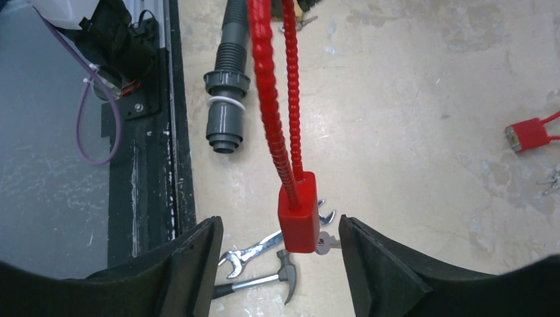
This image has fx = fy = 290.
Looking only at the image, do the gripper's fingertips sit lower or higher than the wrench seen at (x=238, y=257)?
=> Higher.
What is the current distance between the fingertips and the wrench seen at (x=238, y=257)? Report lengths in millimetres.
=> 269 millimetres.
